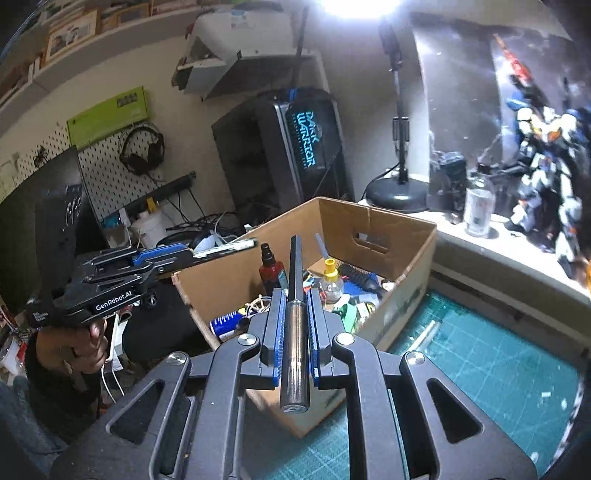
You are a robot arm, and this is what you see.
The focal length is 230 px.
How far away does the metal-handled file located at (x=294, y=343) sit from the point where this was shot? Measure in cm. Digits only. 9.1
What's the range from the camera to the box located at (x=399, y=221)? Measure in cm. Digits only. 36.8
how far apart the metal-handled file located at (x=294, y=343) and the box located at (x=399, y=221)
Measure in cm. Digits only. 34.0
